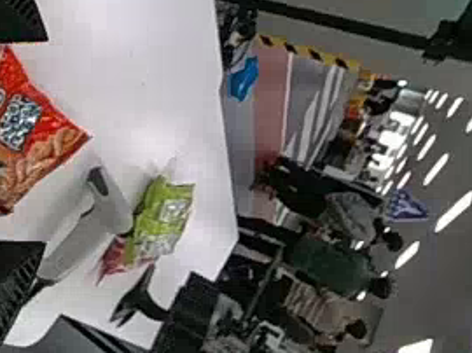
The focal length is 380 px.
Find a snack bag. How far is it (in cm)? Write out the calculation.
Pixel: (161, 210)
Endpoints: (126, 270), (182, 185)
Span in the image = √((182 - 126)² + (270 - 185)²) = 102 px
Actual span ≈ 18.4 cm
Distance from the camera = focal length × actual span / span in the image = 380 × 18.4 / 102 = 68.5 cm
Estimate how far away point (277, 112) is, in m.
4.446
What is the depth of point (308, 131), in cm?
682.1
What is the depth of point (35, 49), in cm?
37.6
